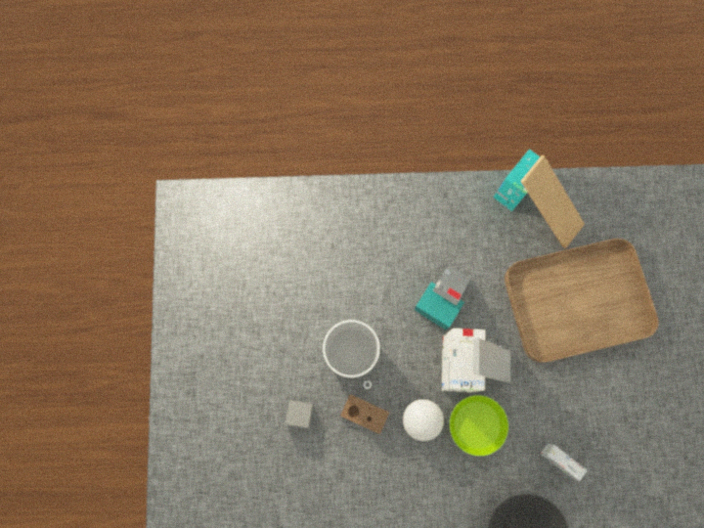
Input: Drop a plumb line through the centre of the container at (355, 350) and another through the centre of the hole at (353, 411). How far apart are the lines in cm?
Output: 10.0
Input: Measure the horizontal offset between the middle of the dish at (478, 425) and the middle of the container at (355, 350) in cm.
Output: 24.7
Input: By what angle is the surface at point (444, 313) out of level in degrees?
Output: 0
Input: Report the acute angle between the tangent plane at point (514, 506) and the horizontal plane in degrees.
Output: 49
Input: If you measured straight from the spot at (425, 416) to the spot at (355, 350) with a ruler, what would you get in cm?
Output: 16.9
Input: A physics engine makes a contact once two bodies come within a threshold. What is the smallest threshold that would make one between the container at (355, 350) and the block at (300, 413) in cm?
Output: 6.5
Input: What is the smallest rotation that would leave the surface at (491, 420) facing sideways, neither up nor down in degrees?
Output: 90
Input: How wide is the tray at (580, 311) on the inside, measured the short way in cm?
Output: 17.7
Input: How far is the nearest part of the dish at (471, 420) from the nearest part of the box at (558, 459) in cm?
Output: 6.5
